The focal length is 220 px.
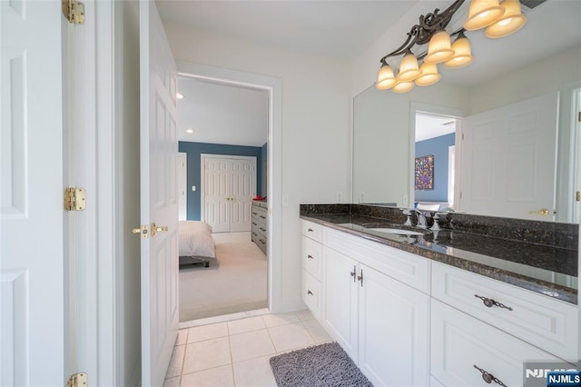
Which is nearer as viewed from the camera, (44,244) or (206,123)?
(44,244)

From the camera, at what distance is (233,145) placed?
6.20 metres

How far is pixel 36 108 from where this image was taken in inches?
31.9

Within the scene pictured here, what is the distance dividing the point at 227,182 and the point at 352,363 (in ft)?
17.8

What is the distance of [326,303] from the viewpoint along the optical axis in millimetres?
1659

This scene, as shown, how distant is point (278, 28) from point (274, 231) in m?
1.69

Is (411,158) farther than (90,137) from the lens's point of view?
Yes

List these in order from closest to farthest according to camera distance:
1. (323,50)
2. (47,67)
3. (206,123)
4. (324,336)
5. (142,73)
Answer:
(47,67) < (142,73) < (324,336) < (323,50) < (206,123)

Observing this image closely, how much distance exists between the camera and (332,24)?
1.72 meters

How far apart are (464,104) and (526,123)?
1.18 ft

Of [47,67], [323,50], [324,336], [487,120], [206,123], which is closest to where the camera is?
[47,67]

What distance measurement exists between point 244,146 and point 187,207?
2.28 metres

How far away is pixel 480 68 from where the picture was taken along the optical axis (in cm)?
127

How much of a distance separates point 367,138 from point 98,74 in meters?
1.99

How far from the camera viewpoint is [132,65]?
3.96 ft

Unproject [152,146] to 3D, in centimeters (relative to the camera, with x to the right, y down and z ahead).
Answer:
(-67, -23, 106)

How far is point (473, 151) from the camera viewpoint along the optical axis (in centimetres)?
130

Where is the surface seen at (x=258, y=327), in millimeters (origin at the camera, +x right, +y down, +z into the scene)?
(-270, 1121, 1834)

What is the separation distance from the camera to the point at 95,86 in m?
0.92

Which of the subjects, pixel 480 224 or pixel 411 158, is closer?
pixel 480 224

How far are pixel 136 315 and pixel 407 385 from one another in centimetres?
146

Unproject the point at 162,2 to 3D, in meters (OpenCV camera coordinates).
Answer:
(-0.88, -1.31, 1.51)

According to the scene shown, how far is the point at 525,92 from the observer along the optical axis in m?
1.08
